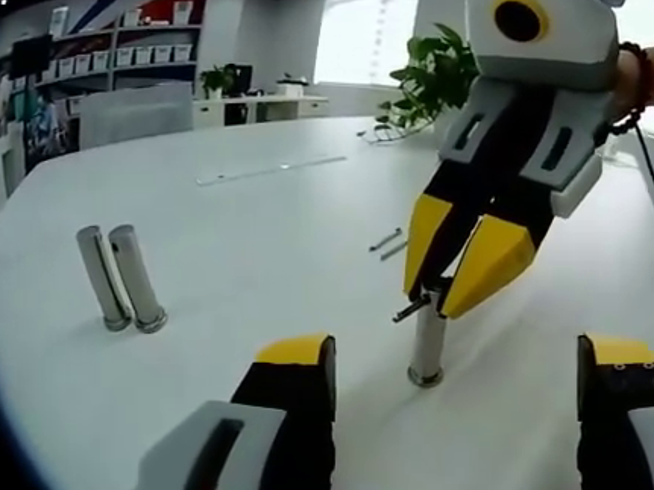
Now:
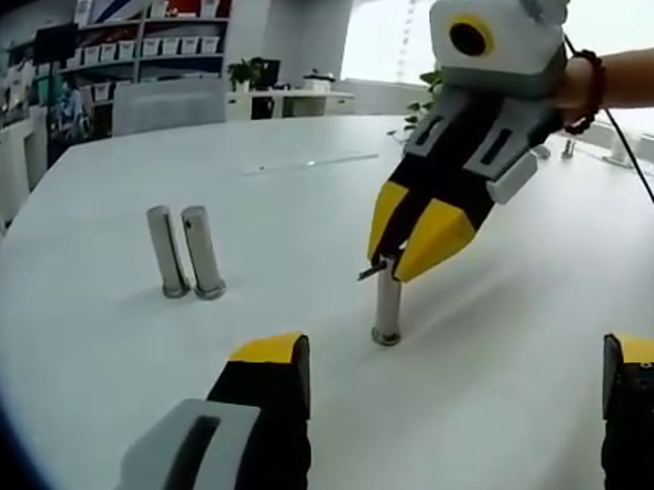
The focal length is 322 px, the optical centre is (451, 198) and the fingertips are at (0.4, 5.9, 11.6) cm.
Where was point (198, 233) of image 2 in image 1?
[128, 257]
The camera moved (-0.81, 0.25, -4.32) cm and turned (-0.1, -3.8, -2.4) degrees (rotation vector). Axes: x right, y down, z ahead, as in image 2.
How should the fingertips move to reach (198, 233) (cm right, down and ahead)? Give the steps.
Same point in image 1: (128, 257)
Lens distortion: too large to triangulate
Depth ≈ 16.4 cm
Right of the camera ≈ -16.9 cm
Down from the camera ≈ 2.3 cm
From the fingertips = (right, down, depth) - fingertips = (-16.9, 2.3, 16.4) - (0.4, 5.9, 11.6) = (-17.3, -3.6, 4.8) cm
Would closing now pinch that exact spot? no
